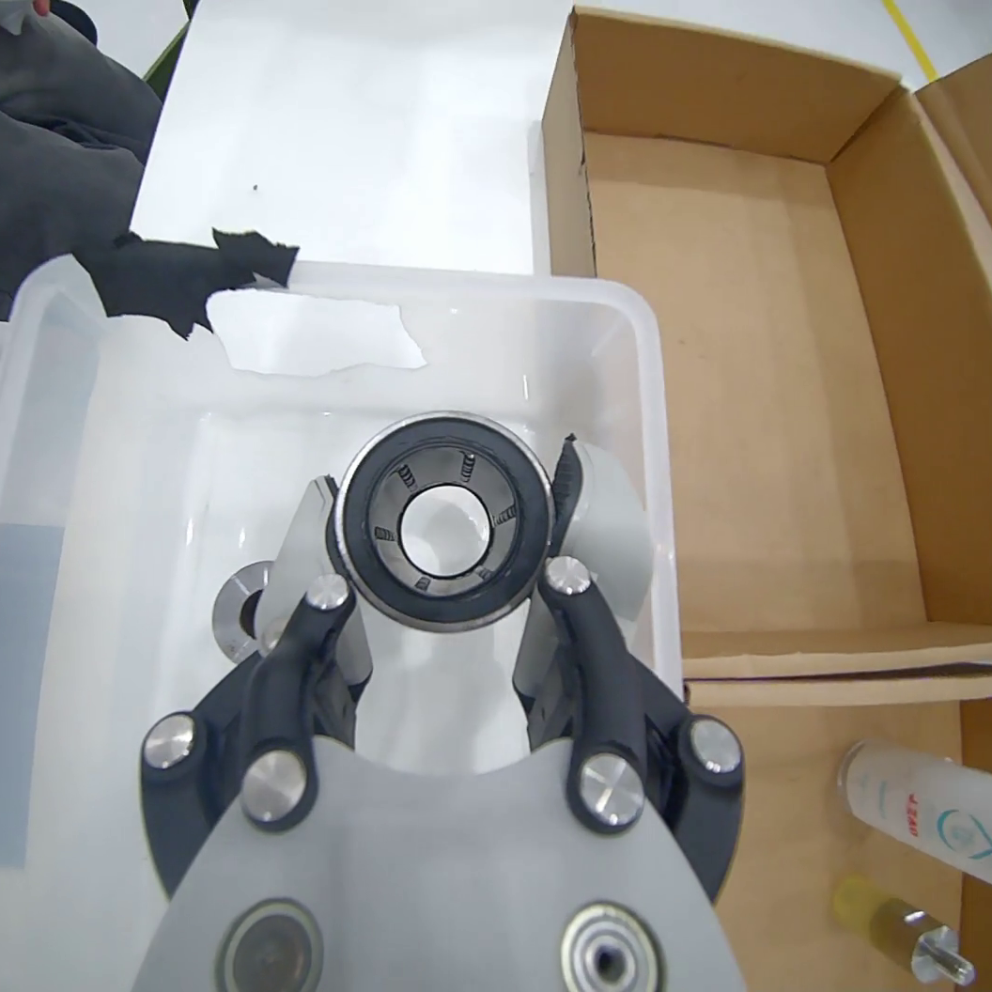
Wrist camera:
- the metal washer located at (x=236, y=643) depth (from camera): 15.4 cm
